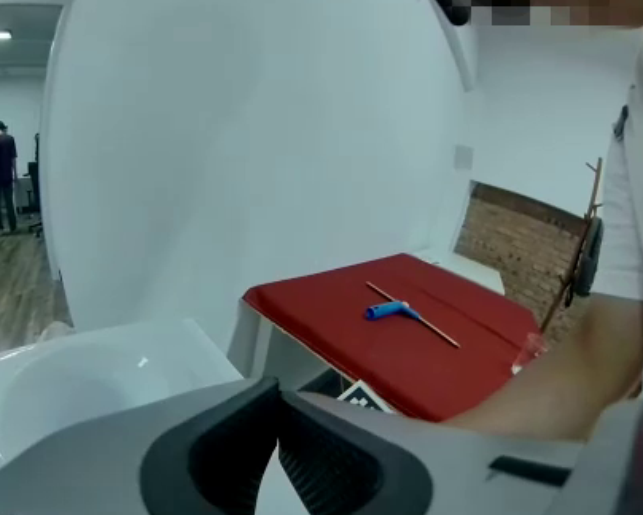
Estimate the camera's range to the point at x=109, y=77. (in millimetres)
Depth: 213 millimetres.

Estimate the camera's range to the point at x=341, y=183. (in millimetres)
Depth: 741 millimetres.

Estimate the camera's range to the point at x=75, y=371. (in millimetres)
Depth: 127 millimetres.

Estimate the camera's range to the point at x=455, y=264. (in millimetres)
Depth: 1670 millimetres.

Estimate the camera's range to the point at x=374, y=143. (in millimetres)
Depth: 823 millimetres.

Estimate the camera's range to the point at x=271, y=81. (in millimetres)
Depth: 433 millimetres.

